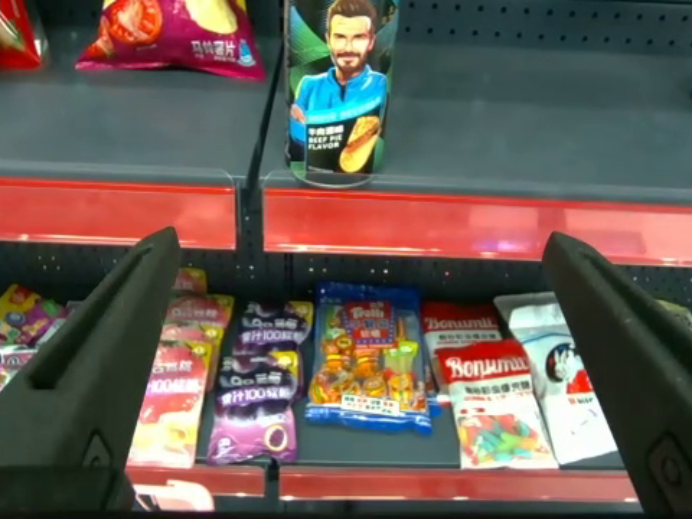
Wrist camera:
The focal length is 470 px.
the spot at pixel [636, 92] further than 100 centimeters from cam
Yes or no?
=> no
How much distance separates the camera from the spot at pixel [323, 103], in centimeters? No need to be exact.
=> The spot at pixel [323, 103] sits about 27 centimeters away.
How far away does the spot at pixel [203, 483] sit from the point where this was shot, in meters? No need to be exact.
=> I'd estimate 0.58 meters.
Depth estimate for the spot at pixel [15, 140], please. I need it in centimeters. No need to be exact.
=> Somewhere near 32 centimeters.
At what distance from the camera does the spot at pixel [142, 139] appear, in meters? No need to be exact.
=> Roughly 0.34 meters.
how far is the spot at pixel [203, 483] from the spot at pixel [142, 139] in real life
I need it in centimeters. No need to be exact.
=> That's roughly 44 centimeters.
